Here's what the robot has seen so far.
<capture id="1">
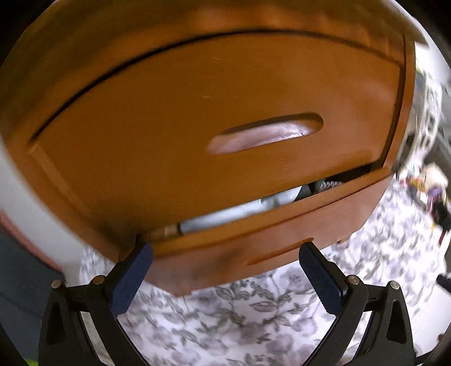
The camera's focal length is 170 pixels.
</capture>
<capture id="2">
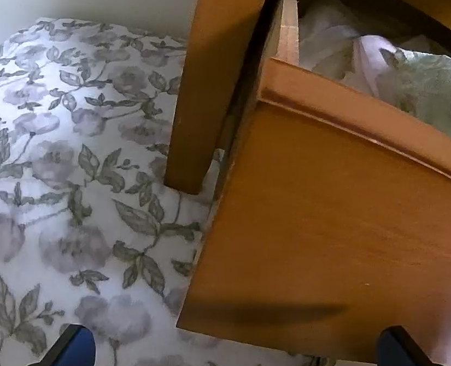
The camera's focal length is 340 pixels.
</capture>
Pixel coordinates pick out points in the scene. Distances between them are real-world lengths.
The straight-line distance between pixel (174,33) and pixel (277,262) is 622 millimeters.
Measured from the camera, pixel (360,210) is 74 millimeters away.
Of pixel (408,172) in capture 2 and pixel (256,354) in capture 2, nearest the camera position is pixel (408,172) in capture 2.
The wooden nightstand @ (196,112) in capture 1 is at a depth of 100 millimeters.
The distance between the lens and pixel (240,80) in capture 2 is 269 millimeters.
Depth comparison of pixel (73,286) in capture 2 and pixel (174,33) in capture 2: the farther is pixel (174,33) in capture 2.
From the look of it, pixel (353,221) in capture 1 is 220 millimeters from the camera.
